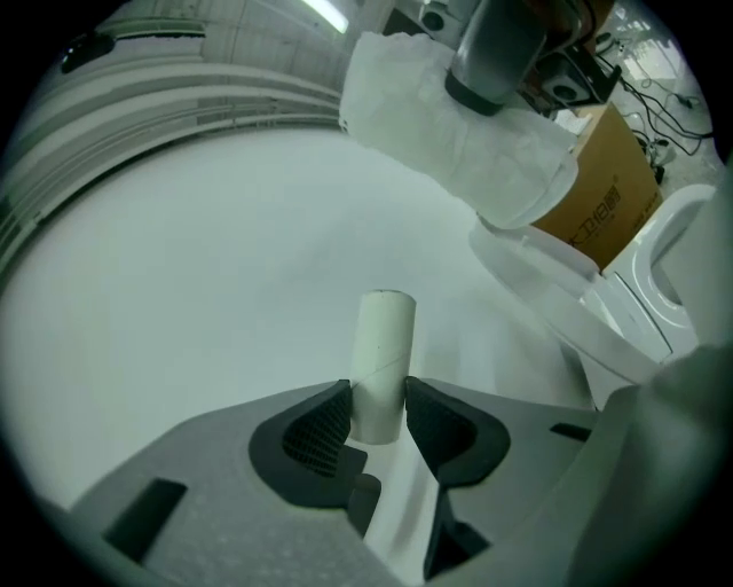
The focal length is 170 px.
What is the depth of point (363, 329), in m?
0.110
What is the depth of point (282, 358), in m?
0.203
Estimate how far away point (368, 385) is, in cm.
9.8
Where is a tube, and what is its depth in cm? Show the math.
Pixel: (381, 343)
Edge pixels: (352, 363), (408, 370)
Size in the image = sqrt((408 - 352)^2 + (370 - 363)^2) = 56 px
Physical size ≈ 3.6 cm
Distance from the camera = focal length * physical size / size in the image = 170 * 3.6 / 56 = 10.9 cm
